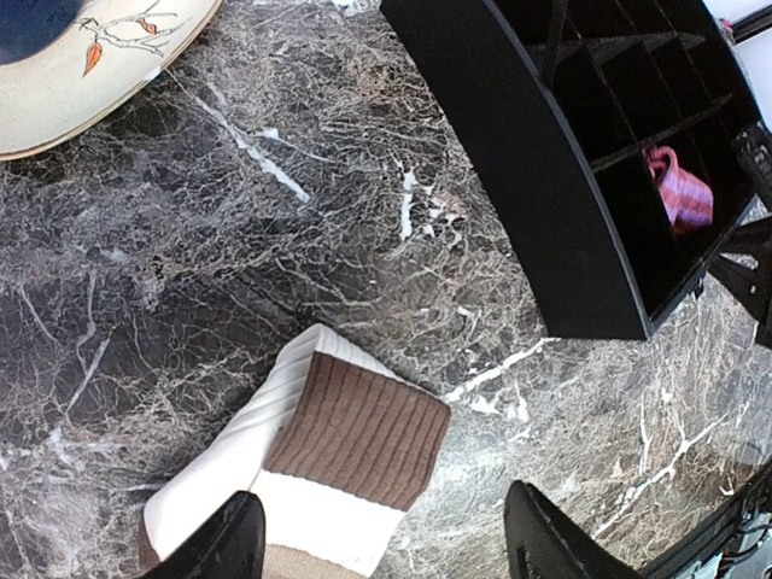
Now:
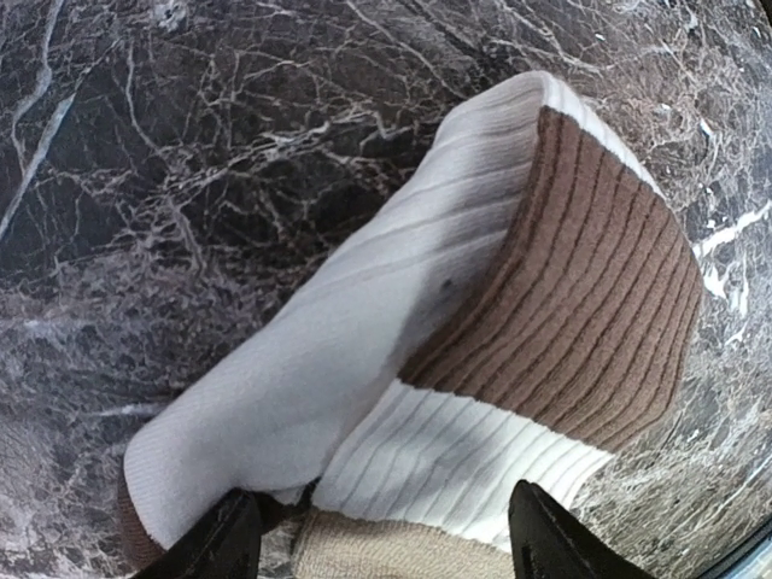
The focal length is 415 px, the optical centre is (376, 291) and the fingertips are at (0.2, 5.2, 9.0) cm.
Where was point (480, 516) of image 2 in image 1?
[326, 548]
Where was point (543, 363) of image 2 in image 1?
[336, 462]
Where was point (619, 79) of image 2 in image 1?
[385, 304]
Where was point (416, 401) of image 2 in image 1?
[274, 479]
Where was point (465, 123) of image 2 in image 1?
[285, 356]
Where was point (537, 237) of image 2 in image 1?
[307, 410]
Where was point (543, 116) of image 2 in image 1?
[313, 355]
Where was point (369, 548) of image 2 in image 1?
[267, 561]
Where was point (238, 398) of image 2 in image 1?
[199, 480]
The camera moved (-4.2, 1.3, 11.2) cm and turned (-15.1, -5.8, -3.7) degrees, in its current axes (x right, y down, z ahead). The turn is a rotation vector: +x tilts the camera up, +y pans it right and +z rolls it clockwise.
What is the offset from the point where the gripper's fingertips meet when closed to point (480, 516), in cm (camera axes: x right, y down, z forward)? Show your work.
Same point in image 1: (326, 548)
Lens distortion: too large to triangulate
Depth: about 9.9 cm
Right of the camera: about 2.8 cm
Down from the camera: about 6.1 cm
Offset = (right, down, depth) - fingertips = (2.8, 6.1, 9.9) - (0.2, 5.2, 9.0) = (2.6, 0.9, 0.9) cm
Would closing now pinch that exact spot? maybe
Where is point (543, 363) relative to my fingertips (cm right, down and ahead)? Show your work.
Same point in image 1: (336, 462)
Lens distortion: too large to triangulate
Depth: about 8.4 cm
Right of the camera: about 3.6 cm
Down from the camera: about 1.6 cm
Offset = (right, down, depth) - fingertips = (3.6, 1.6, 8.4) - (0.2, 5.2, 9.0) = (3.4, -3.6, -0.6) cm
Would closing now pinch that exact spot? no
